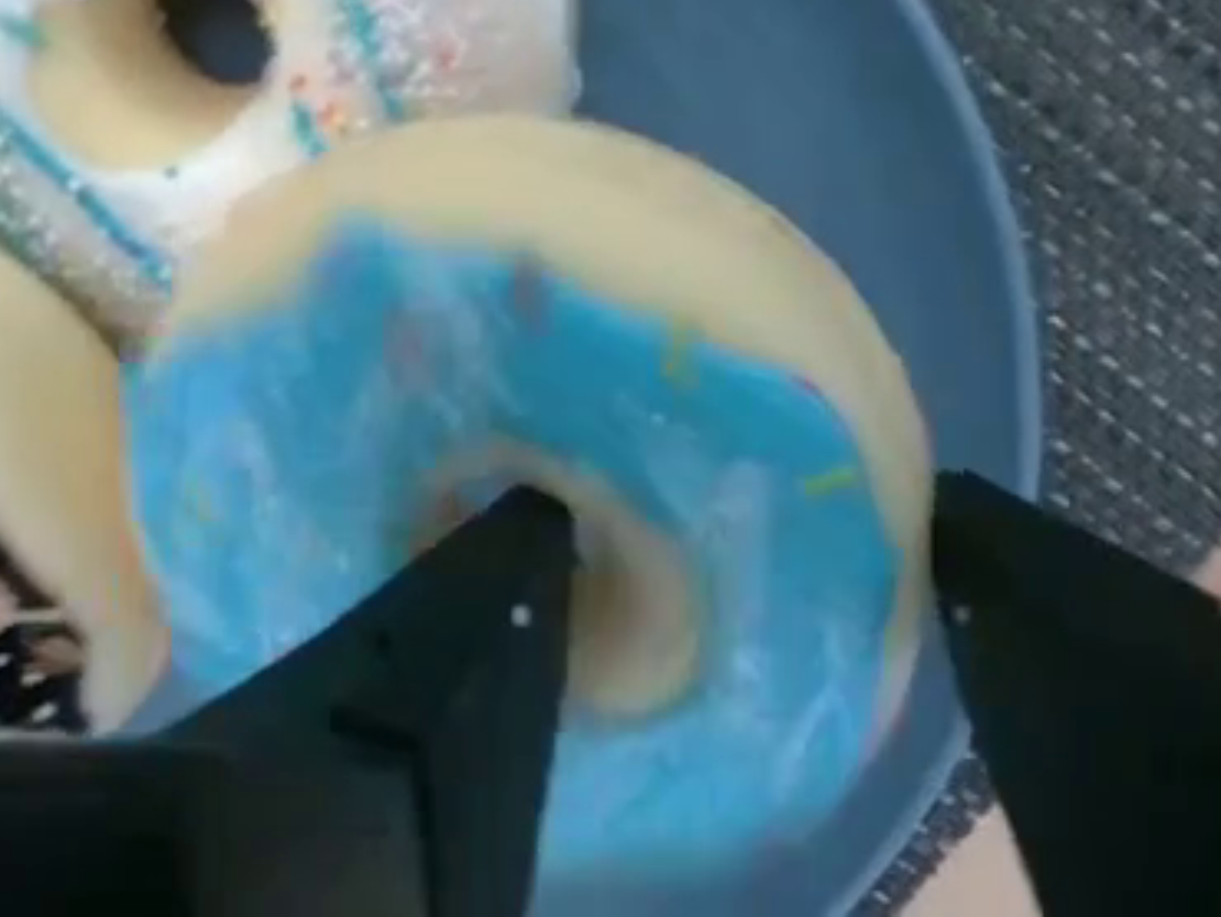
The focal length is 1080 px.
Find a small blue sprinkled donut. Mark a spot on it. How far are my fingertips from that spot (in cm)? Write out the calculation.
Where the fingertips would meet: at (754, 513), depth: about 10.9 cm
Small blue sprinkled donut: at (490, 308), depth: about 9.1 cm
Ahead = object depth - fingertip depth = 9.1 - 10.9 = -1.8 cm
Right of the fingertips: about -2.4 cm
Down from the fingertips: about -2.0 cm
Straight-line distance = sqrt(ahead^2 + right^2 + down^2) = sqrt((-1.8)^2 + (-2.4)^2 + (-2.0)^2) = 3.6 cm
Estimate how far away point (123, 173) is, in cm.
11.8
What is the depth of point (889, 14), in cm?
12.5
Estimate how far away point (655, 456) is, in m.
0.092
